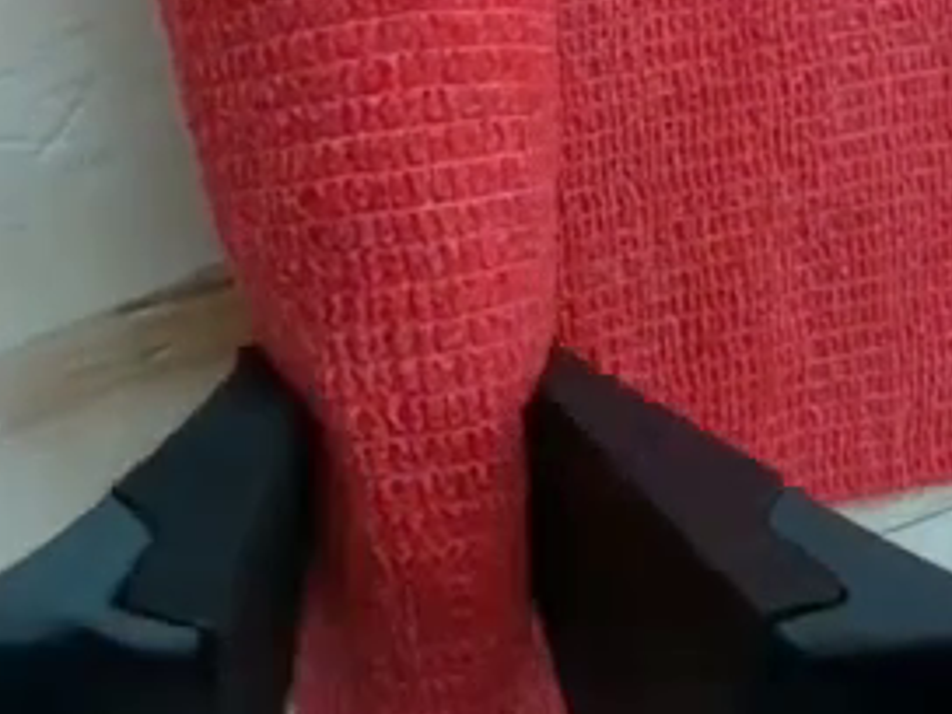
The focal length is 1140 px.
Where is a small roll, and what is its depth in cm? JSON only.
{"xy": [344, 57], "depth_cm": 8.6}
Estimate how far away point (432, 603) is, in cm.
9.1
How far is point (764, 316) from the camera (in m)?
0.128
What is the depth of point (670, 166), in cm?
12.4
